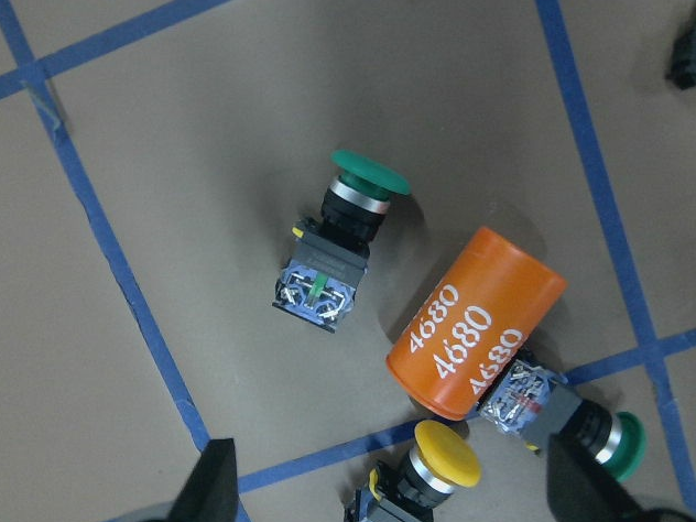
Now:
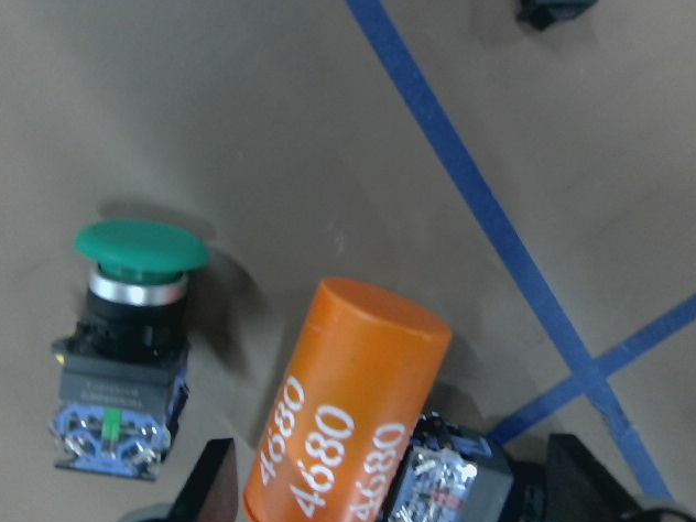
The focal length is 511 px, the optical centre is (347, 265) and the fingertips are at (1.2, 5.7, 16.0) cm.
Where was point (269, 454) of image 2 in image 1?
[419, 333]
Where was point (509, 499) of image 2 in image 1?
[573, 417]
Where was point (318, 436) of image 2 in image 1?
[463, 325]
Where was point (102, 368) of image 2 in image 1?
[326, 246]
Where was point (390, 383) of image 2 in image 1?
[523, 302]
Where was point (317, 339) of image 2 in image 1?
[475, 261]
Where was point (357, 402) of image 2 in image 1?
[497, 308]
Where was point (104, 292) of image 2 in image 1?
[342, 193]
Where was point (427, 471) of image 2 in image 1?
[521, 379]
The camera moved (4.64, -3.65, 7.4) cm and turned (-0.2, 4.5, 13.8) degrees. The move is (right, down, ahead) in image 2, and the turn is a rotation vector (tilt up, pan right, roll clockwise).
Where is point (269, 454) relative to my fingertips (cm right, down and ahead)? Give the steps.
In image 1: (419, 333)
Lens distortion: small
With the camera's turn undone = (419, 333) rotated by (0.2, -4.5, -13.8) degrees = (393, 316)
Parallax in y = 316 - 454 = -138 px
Pixels from centre = 316 - 265 = 51 px
Depth = (focal length · move down - pixels from centre · move ahead) / parallax = (511 · (-3.65) - 51 · 7.4) / (-138) = (-1865.15 - 377.4) / (-138) = -2242.55 / (-138) = 16.3 cm
Right of the camera = (x - centre x) · depth / focal length = (269 - 347) · 16.3 / 511 = -2.5 cm
Down from the camera = (y - centre y) · depth / focal length = (454 - 265) · 16.3 / 511 = 6.0 cm
Offset = (right, down, depth) - fingertips = (-2.5, 6.0, 16.3) - (1.2, 5.7, 16.0) = (-3.7, 0.3, 0.3) cm
If I closed now, would that point be between the fingertips? maybe
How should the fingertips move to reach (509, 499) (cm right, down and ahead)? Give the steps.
In image 1: (573, 417)
Lens distortion: small
With the camera's turn undone = (573, 417) rotated by (0.2, -4.5, -13.8) degrees = (555, 359)
Parallax in y = 359 - 499 = -140 px
Pixels from centre = 359 - 265 = 94 px
Depth = (focal length · move down - pixels from centre · move ahead) / parallax = (511 · (-3.65) - 94 · 7.4) / (-140) = (-1865.15 - 695.6) / (-140) = -2560.75 / (-140) = 18.3 cm
Right of the camera = (x - centre x) · depth / focal length = (509 - 347) · 18.3 / 511 = 5.8 cm
Down from the camera = (y - centre y) · depth / focal length = (499 - 265) · 18.3 / 511 = 8.4 cm
Offset = (right, down, depth) - fingertips = (5.8, 8.4, 18.3) - (1.2, 5.7, 16.0) = (4.6, 2.7, 2.3) cm
If I closed now, would that point be between the fingertips? no
